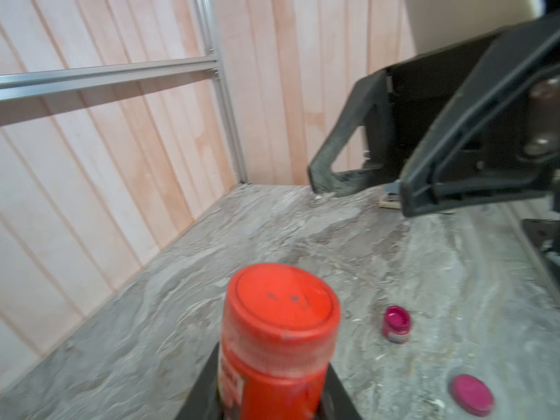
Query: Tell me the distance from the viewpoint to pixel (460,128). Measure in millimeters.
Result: 95 millimeters
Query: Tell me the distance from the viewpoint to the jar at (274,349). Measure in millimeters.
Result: 54 millimeters
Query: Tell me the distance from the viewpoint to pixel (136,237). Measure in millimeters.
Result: 517 millimeters
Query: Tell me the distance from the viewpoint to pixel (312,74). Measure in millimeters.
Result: 641 millimeters
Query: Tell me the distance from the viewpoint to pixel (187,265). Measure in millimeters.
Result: 510 millimeters
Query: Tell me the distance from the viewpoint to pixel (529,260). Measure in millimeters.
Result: 388 millimeters
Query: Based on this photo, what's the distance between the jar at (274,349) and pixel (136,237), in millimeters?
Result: 569 millimeters
